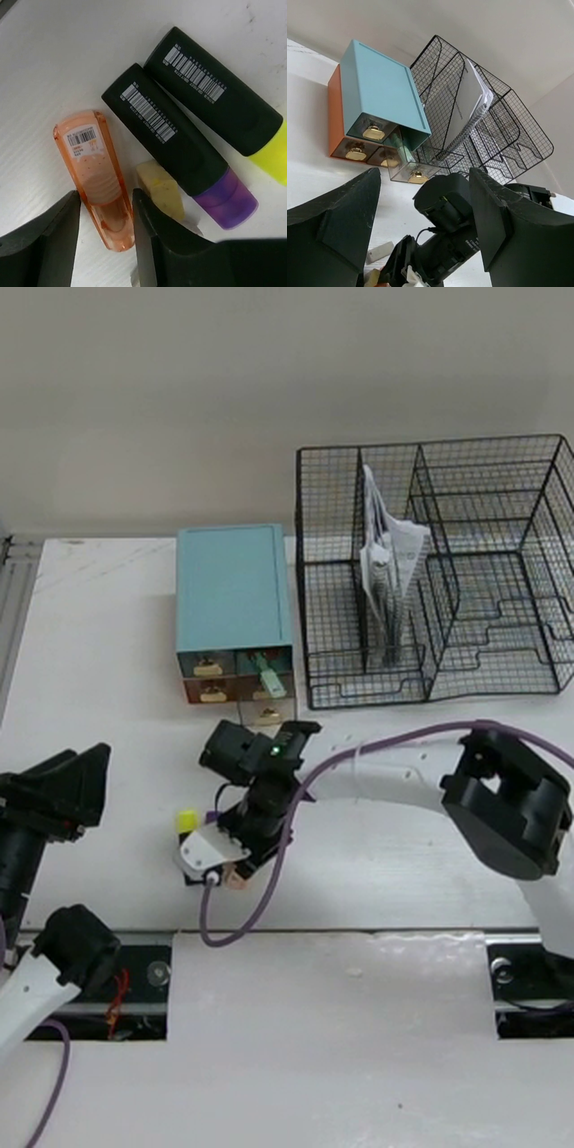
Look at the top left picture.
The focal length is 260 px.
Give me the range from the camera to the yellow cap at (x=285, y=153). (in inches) 5.4 inches
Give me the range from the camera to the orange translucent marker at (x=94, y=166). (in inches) 5.2 inches
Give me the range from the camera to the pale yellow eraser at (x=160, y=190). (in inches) 4.7 inches
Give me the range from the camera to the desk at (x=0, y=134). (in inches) 5.4 inches
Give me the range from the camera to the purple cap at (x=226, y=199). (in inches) 5.6 inches
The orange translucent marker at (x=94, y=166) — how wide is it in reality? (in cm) 2.4 centimetres
